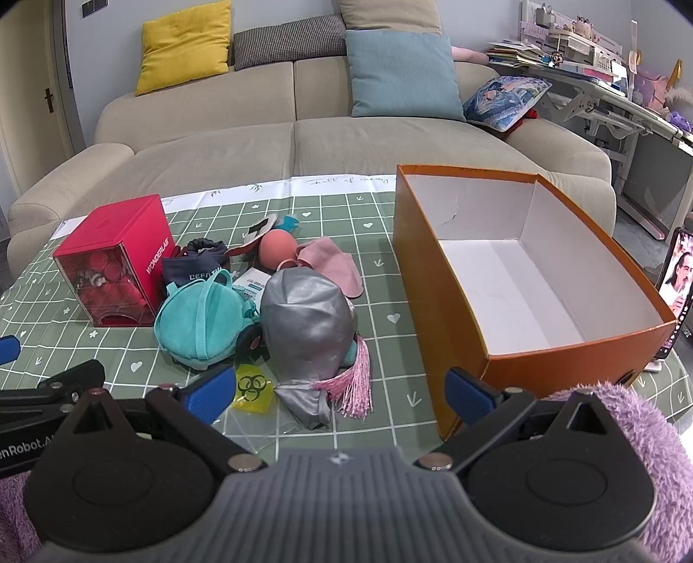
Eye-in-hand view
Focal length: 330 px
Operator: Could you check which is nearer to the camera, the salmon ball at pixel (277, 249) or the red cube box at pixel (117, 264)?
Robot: The red cube box sits closer.
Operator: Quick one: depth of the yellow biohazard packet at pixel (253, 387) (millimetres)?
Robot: 278 millimetres or so.
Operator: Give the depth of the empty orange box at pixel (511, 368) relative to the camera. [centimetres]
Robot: The camera is 16.4 centimetres from the empty orange box at pixel (511, 368).
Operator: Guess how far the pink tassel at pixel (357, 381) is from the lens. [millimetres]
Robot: Looks like 272 millimetres.
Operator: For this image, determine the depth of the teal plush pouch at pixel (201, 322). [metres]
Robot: About 0.280 metres from the camera.
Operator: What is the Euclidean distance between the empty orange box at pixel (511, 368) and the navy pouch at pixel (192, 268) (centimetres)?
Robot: Roughly 31.5 centimetres in a straight line.
